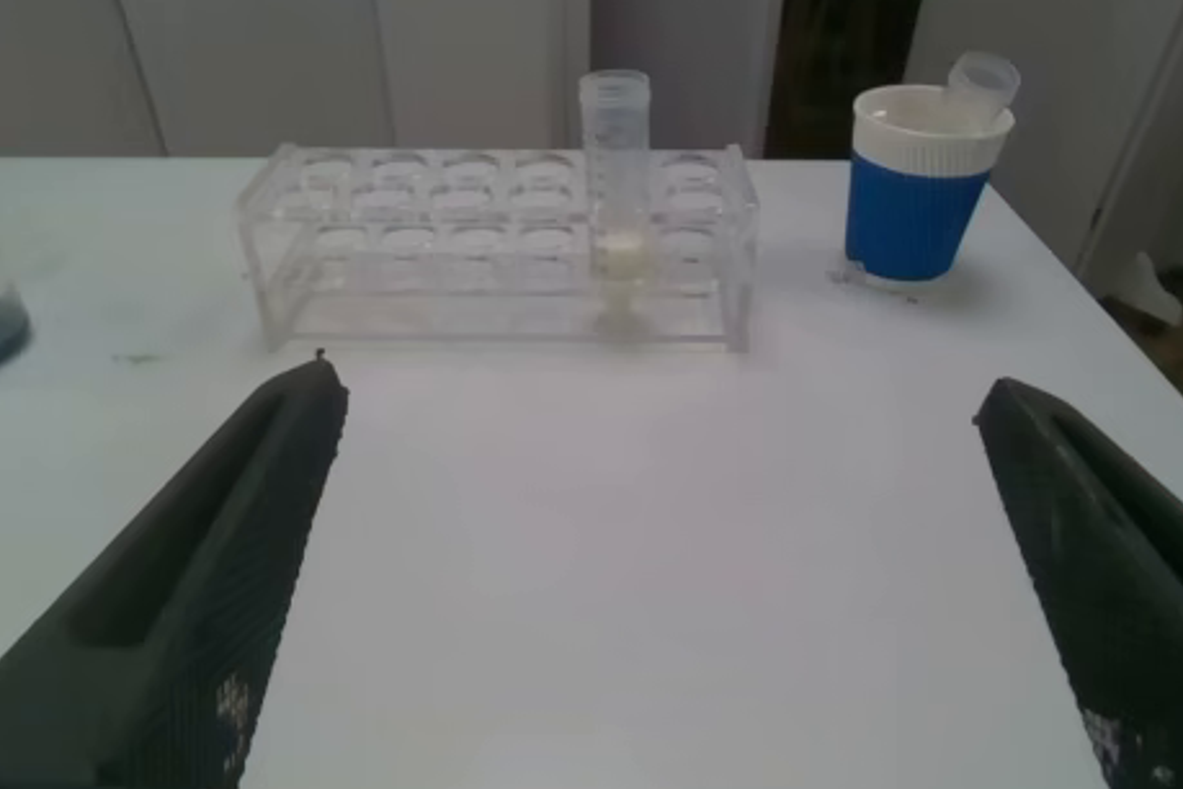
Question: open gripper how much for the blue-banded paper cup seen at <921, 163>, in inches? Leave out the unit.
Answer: 2.5

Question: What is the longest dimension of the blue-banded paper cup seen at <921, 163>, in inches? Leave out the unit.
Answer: 4.1

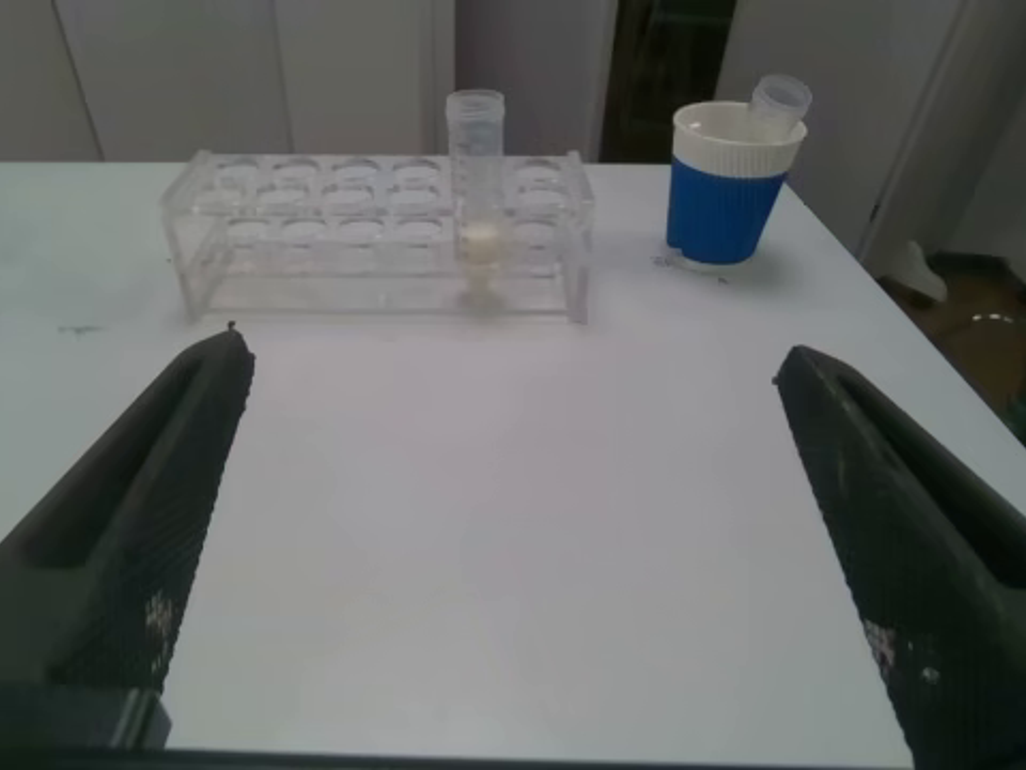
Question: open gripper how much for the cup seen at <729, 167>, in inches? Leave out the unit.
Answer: 2.5

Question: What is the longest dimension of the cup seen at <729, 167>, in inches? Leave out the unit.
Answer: 4.1

